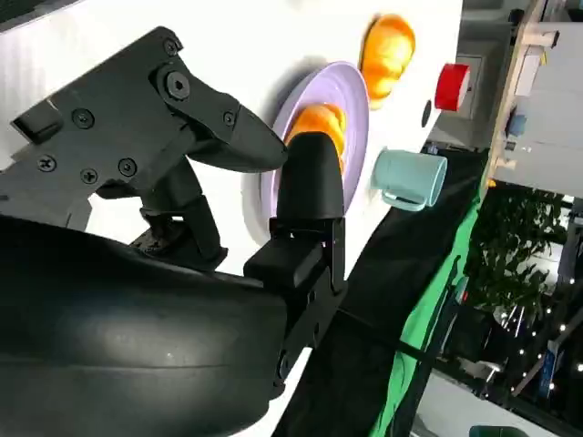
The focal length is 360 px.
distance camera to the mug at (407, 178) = 53.7 centimeters
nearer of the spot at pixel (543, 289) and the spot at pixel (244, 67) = the spot at pixel (244, 67)
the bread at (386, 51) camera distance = 39.6 centimeters
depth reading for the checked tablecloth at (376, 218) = no checked tablecloth visible
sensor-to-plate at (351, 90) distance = 37.9 centimeters
